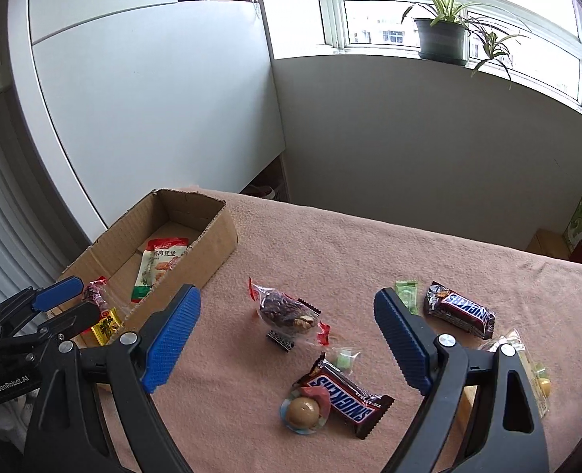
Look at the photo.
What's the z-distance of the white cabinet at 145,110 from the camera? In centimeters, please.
34cm
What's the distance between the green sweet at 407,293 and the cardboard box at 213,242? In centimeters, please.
22cm
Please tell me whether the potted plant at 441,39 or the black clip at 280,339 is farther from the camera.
The potted plant
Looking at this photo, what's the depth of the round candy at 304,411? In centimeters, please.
15cm
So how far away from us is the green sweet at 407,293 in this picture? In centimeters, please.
23cm
